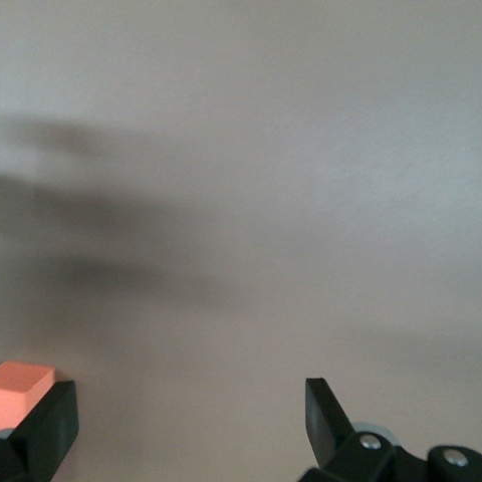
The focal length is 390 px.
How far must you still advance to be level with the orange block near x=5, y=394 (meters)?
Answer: It's 0.215 meters.
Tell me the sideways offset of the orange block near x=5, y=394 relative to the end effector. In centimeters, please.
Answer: Roughly 20.2 centimeters left.
